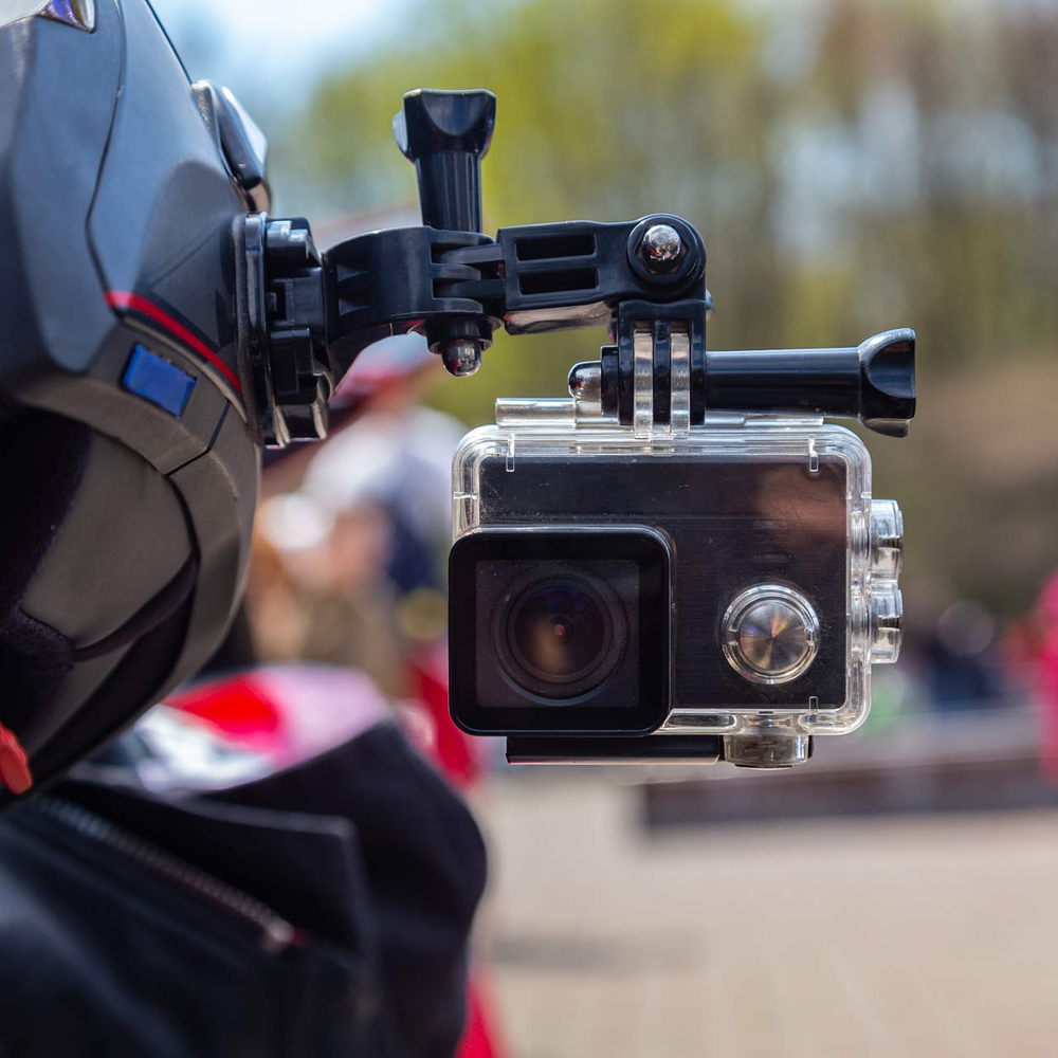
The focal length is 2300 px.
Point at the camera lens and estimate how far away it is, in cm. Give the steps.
Pixel: (561, 634)
Edges: (505, 669), (617, 600)
Span in pixels = sqrt((617 - 505)^2 + (669 - 600)^2) = 132 px
Real span ≈ 2.1 cm
Depth = focal length * real span / span in pixels = 2300 * 2.1 / 132 = 36.6 cm
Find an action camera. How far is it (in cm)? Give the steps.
Pixel: (666, 583)
Edges: (450, 573), (897, 593)
Span in pixels = sqrt((897 - 450)^2 + (593 - 573)^2) = 447 px
Real span ≈ 7.3 cm
Depth = focal length * real span / span in pixels = 2300 * 7.3 / 447 = 37.6 cm
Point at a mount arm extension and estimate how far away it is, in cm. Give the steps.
Pixel: (525, 302)
Edges: (239, 259), (911, 360)
Span in pixels = sqrt((911 - 239)^2 + (360 - 259)^2) = 680 px
Real span ≈ 11.3 cm
Depth = focal length * real span / span in pixels = 2300 * 11.3 / 680 = 38.2 cm
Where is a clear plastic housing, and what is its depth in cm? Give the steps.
Pixel: (716, 448)
Edges: (497, 409), (897, 632)
Span in pixels = sqrt((897 - 497)^2 + (632 - 409)^2) = 458 px
Real span ≈ 7.4 cm
Depth = focal length * real span / span in pixels = 2300 * 7.4 / 458 = 37.2 cm
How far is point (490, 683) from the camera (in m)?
0.375
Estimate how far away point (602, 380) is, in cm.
37.8
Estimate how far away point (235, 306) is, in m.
0.380
